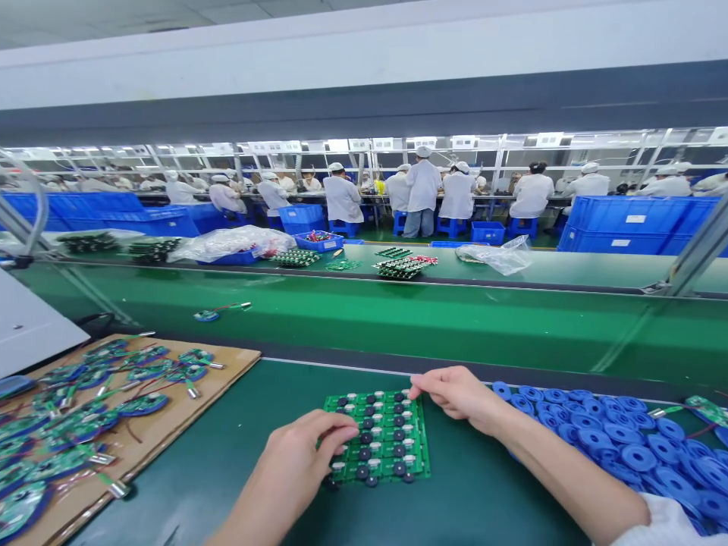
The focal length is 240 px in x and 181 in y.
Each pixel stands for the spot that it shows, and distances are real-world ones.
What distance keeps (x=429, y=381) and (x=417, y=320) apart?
0.233m

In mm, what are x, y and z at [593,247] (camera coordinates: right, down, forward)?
(1793, -268, 1508)

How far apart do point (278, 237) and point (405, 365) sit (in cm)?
87.5

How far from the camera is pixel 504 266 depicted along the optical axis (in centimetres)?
66.9

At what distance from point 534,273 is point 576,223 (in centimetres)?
152.6

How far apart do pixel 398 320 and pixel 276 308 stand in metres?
0.309

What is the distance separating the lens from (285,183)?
516.6cm

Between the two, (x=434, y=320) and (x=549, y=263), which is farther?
(x=549, y=263)

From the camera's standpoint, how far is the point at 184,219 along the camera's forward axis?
3148 millimetres

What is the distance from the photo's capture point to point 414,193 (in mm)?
2997

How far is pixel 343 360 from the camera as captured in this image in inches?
15.82

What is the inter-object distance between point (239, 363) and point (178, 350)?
4.93 inches

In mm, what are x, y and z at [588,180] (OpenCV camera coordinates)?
(2589, -1435, 2233)

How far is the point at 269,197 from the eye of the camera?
13.883 ft

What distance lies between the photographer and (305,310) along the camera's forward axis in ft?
2.012

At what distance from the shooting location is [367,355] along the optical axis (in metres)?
0.404

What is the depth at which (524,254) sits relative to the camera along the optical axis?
654 millimetres

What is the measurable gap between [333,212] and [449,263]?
3068 mm

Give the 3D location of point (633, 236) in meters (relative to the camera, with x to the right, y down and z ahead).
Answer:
(1.976, -0.360, 1.344)
